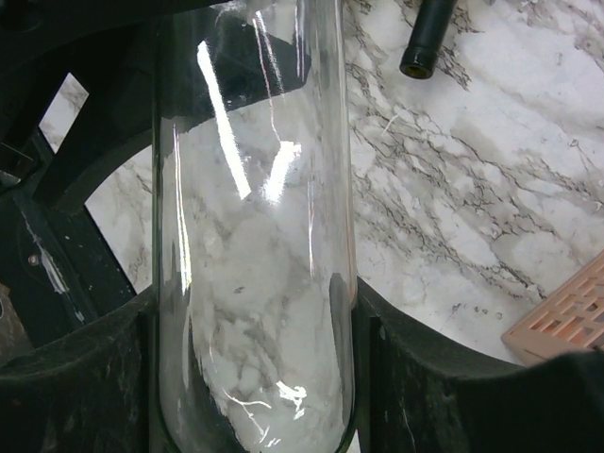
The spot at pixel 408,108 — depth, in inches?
15.5

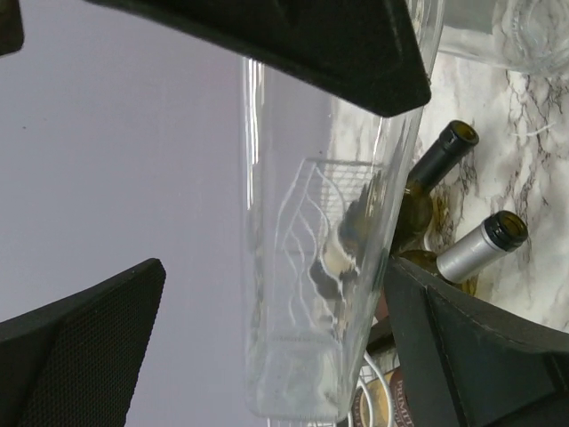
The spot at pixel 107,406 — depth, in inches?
4.1

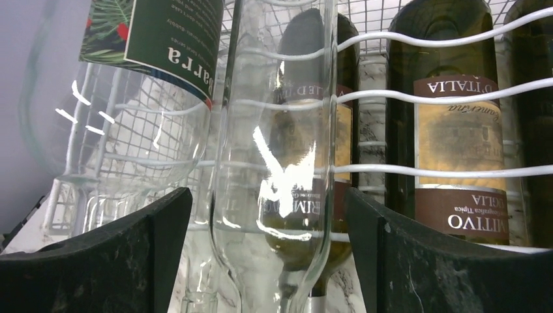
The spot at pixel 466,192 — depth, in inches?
6.5

